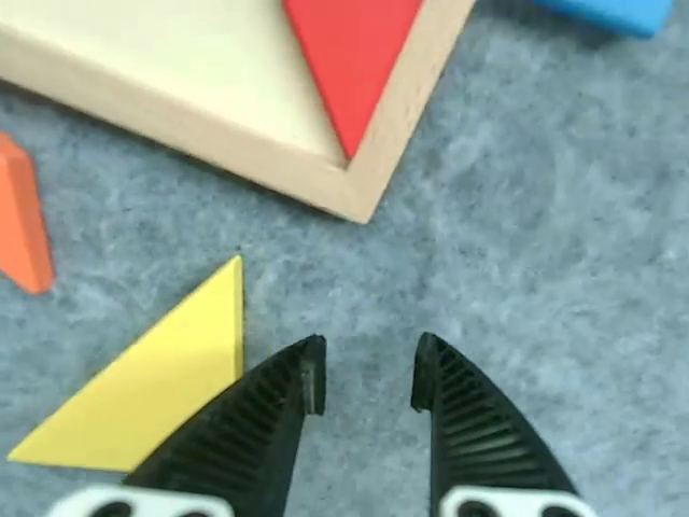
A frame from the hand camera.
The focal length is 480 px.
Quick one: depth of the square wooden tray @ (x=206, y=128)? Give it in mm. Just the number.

105

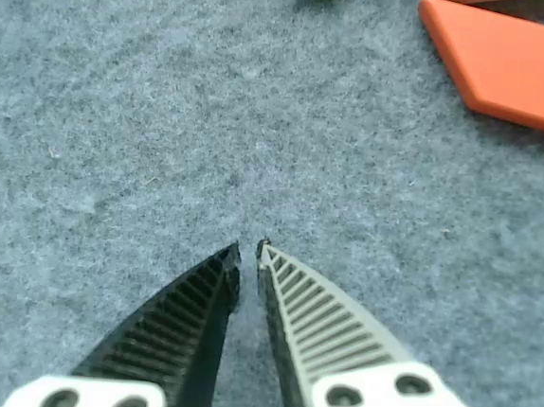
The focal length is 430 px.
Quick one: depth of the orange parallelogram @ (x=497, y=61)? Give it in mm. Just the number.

115

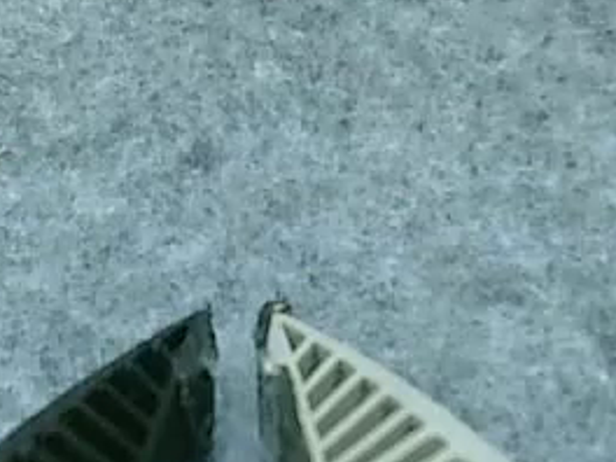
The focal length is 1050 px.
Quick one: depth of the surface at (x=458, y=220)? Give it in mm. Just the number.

129

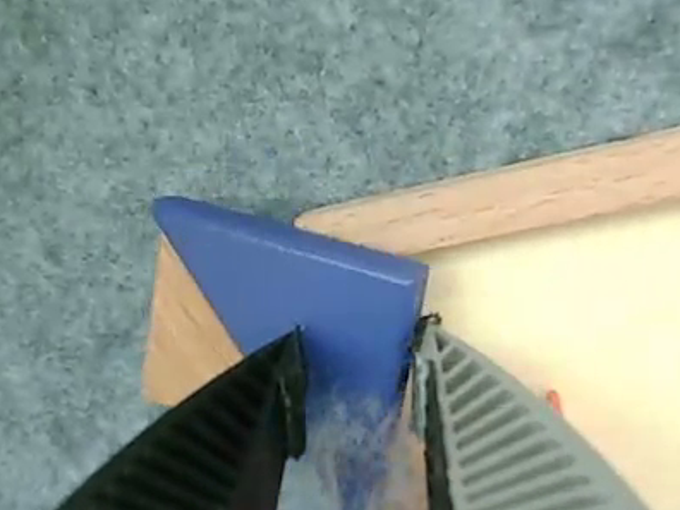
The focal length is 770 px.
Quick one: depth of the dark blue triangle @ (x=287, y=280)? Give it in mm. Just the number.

127

